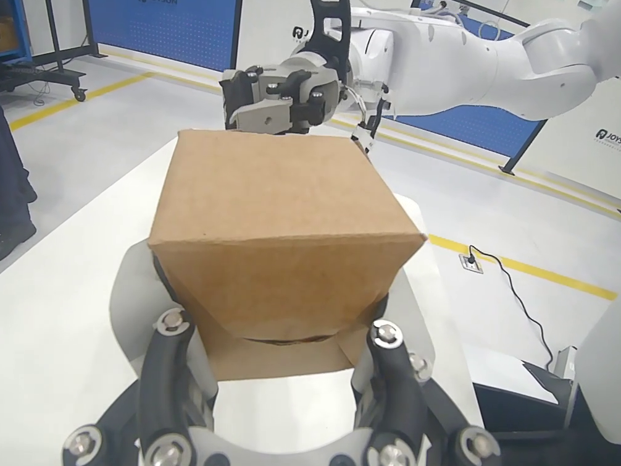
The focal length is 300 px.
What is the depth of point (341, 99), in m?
0.294
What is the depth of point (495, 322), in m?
1.374
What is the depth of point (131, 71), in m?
2.794
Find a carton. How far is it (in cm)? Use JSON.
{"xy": [277, 226], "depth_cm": 8.4}
